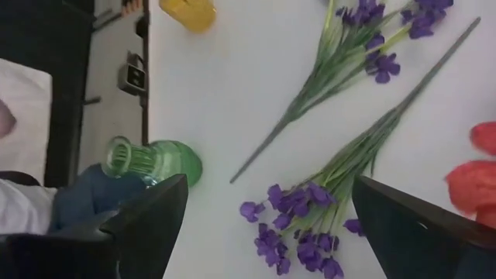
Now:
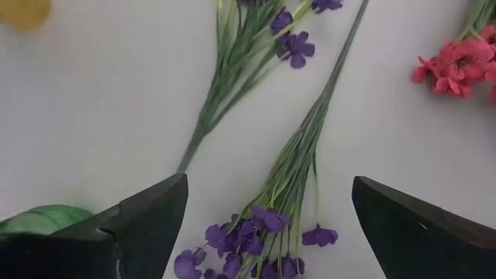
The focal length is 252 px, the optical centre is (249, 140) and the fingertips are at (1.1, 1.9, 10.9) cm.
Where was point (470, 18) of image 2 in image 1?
out of view
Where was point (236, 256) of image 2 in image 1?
[286, 216]
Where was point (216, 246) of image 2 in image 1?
[273, 203]
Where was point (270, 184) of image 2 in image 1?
[328, 170]
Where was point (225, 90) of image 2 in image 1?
[314, 91]
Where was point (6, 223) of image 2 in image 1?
[158, 142]
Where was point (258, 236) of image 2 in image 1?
[307, 204]
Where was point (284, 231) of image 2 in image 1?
[329, 210]
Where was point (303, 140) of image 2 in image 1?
[367, 143]
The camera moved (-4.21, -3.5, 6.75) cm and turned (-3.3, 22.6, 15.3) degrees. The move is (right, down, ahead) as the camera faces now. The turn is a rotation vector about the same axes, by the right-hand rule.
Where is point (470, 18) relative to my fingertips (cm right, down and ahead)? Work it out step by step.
Match in image 1: out of view, so can't triangulate
Depth by eye ~ 23.0 cm
Right of the camera ~ 20.5 cm
Down from the camera ~ -11.4 cm
From the fingertips = (right, down, depth) - fingertips = (20.5, -11.4, 23.0) - (1.1, 1.9, 10.9) = (19.4, -13.3, 12.1) cm
Between the fingers? no
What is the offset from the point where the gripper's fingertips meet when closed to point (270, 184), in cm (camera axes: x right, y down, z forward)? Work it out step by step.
Match in image 1: (328, 170)
Lens distortion: small
Corrected for the turn = (328, 170) rotated by (3.3, -22.6, -15.3) degrees = (230, 146)
Parallax in x = 230 - 270 = -40 px
Pixels from centre = 230 - 249 = -19 px
Depth = (focal length * move right - pixels from centre * move ahead) / parallax = (252 * (-4.21) - (-19) * 6.75) / (-40) = (-1060.92 - (-128.25)) / (-40) = -932.67 / (-40) = 23.3 cm
Right of the camera = (x - centre x) * depth / focal length = (270 - 249) * 23.3 / 252 = 1.9 cm
Down from the camera = (y - centre y) * depth / focal length = (184 - 140) * 23.3 / 252 = 4.1 cm
From the fingertips = (right, down, depth) - fingertips = (1.9, 4.1, 23.3) - (1.1, 1.9, 10.9) = (0.8, 2.2, 12.4) cm
Between the fingers? no
